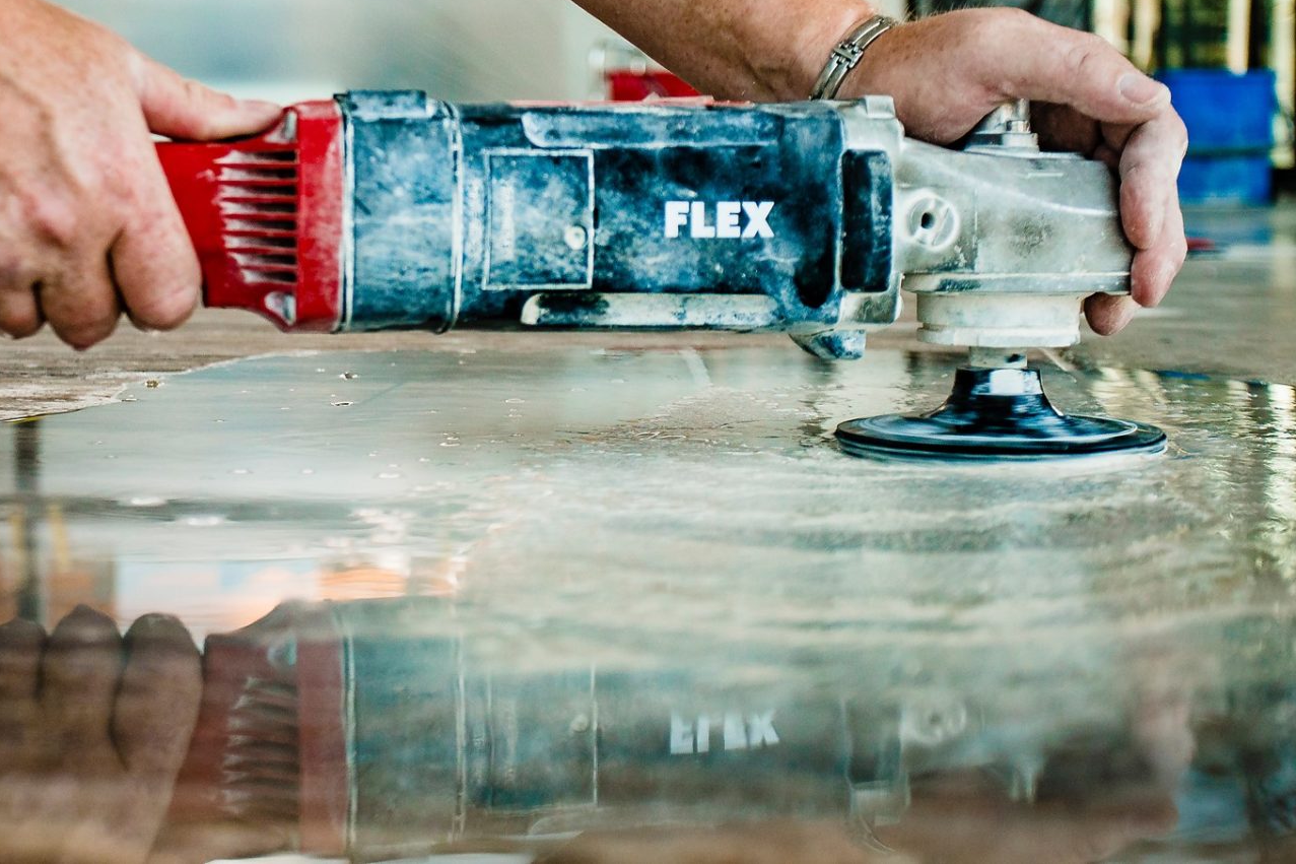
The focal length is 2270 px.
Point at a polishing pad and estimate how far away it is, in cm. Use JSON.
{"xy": [997, 426], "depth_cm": 88.8}
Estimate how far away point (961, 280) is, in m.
0.85
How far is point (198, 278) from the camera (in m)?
0.79
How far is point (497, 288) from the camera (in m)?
0.82
